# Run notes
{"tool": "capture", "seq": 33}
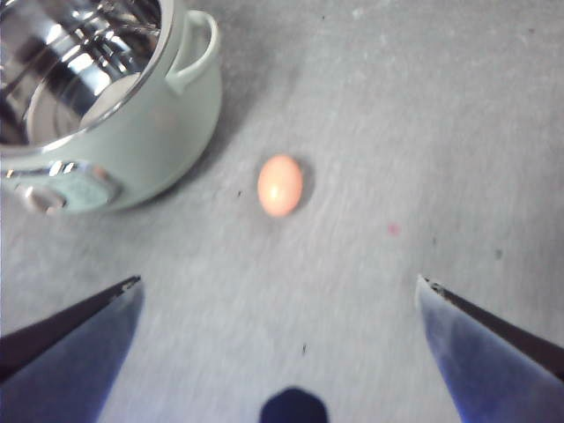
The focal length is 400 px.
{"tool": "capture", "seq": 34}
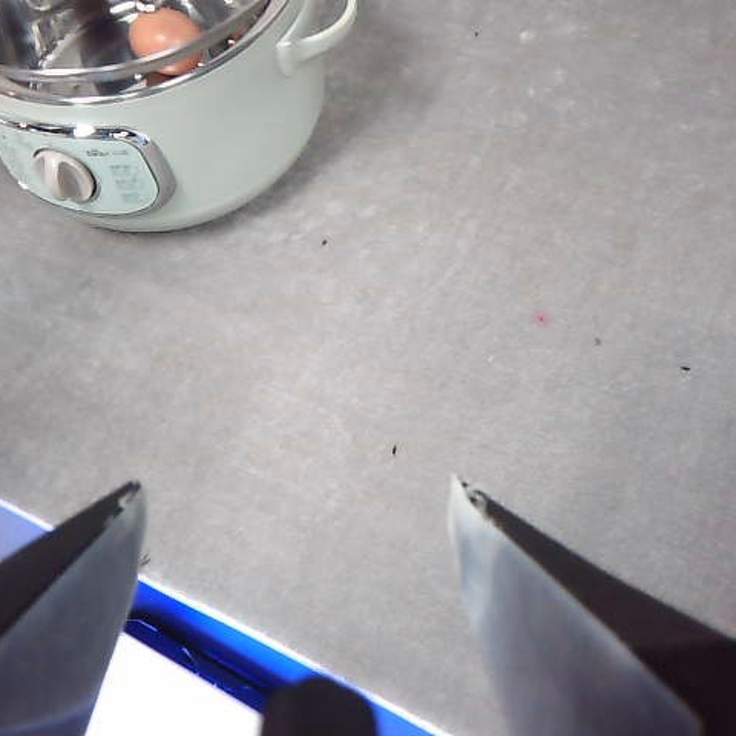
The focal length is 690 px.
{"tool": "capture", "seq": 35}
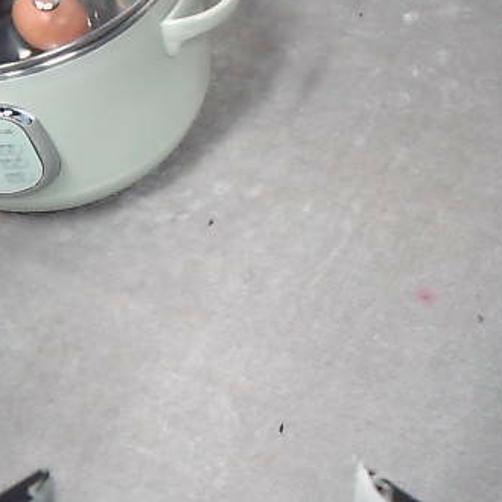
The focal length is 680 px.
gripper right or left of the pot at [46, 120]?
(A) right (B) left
A
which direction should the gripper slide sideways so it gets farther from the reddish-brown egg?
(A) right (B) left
A
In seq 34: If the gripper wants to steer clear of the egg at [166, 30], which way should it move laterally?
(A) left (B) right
B
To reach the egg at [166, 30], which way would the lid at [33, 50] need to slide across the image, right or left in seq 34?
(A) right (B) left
A
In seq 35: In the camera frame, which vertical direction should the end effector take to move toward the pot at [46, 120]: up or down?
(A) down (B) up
B
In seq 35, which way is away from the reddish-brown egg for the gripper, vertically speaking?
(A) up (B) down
B
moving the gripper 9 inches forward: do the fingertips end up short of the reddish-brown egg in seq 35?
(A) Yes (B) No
A
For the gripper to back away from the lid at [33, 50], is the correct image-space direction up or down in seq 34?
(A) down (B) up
A
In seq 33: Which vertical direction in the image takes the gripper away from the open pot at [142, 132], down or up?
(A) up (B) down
B
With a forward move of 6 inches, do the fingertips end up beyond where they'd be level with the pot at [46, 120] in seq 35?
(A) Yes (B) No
B
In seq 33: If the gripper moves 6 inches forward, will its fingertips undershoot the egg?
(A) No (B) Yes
B
